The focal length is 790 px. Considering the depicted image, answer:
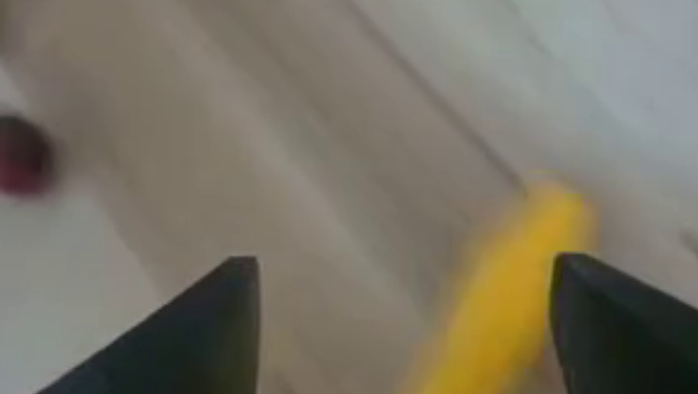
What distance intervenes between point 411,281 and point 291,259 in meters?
0.027

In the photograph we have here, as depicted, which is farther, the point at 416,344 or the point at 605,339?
the point at 416,344

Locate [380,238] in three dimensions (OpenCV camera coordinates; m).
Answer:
(0.006, 0.008, 0.166)

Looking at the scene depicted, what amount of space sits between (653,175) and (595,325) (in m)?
0.069

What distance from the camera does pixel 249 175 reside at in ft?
0.571

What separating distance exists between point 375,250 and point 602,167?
0.049 m

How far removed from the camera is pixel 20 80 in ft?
0.628

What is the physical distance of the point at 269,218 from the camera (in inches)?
6.79

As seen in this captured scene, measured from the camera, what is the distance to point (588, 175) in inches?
6.09

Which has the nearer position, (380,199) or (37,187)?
(380,199)

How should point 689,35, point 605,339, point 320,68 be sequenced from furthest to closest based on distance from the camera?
point 320,68 > point 689,35 > point 605,339

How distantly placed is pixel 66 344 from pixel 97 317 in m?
0.010

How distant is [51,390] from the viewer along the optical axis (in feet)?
0.224

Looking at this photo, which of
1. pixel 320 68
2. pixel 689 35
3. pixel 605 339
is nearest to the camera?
pixel 605 339

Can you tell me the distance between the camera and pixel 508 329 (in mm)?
146

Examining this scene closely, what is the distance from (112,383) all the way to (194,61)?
12.1 cm

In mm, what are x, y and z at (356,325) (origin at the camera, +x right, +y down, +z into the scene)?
(1, 27, 166)

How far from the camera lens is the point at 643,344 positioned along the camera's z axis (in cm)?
8.2

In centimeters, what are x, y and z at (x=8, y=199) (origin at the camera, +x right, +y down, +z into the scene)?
(-8.4, 0.0, 19.1)

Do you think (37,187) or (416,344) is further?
(37,187)

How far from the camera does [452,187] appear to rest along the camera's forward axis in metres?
0.162

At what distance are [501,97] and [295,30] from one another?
4.8cm

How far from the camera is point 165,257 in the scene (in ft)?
0.587
